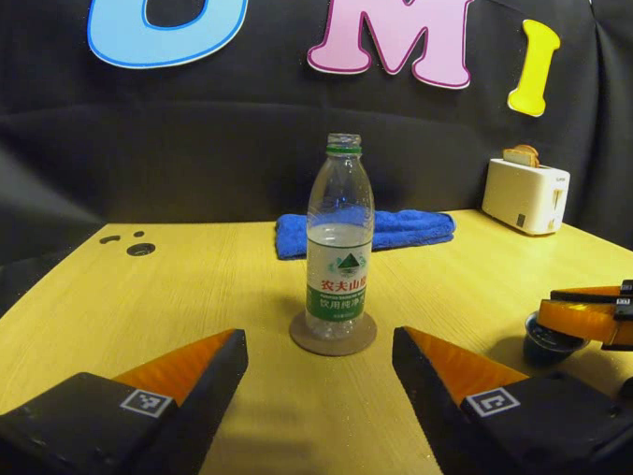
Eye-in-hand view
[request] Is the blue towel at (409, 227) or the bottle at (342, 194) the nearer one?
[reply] The bottle, it seems.
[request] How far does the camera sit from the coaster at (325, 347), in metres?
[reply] It's roughly 0.270 metres from the lens.
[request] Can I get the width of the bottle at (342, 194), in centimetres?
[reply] Around 5.6 centimetres, I'd say.
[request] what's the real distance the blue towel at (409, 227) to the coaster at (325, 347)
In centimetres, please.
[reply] Roughly 34.1 centimetres.
